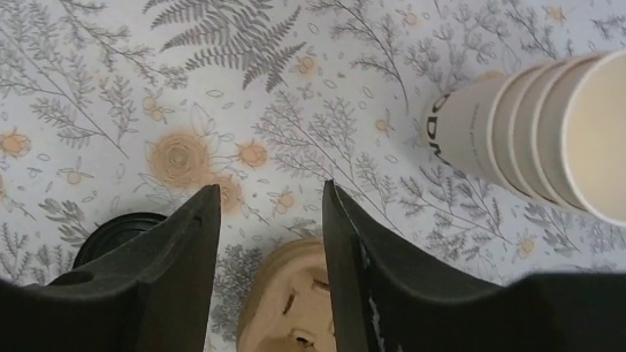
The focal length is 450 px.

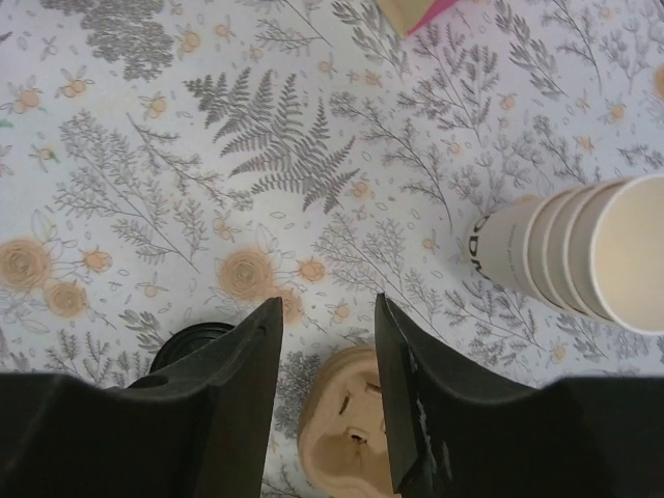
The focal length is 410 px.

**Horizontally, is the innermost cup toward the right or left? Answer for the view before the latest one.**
Right

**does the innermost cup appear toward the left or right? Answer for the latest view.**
Right

